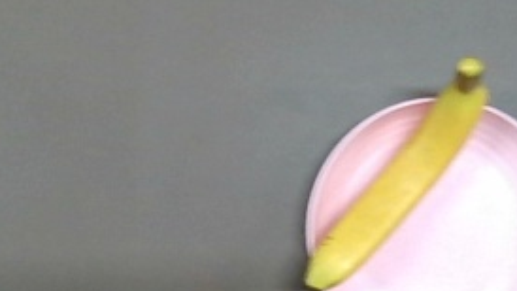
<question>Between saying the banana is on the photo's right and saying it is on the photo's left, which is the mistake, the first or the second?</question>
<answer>The second.</answer>
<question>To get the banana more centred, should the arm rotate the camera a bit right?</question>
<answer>Yes.</answer>
